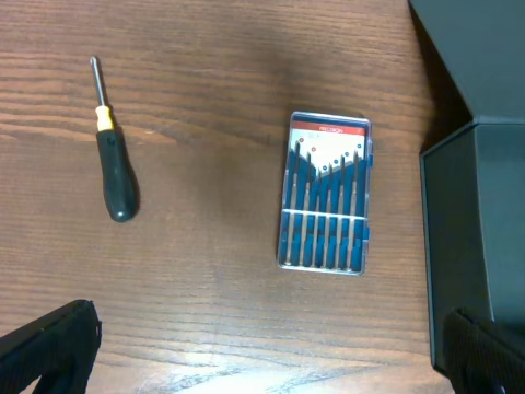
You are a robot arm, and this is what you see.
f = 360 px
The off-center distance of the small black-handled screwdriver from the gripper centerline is 13.2 cm left.
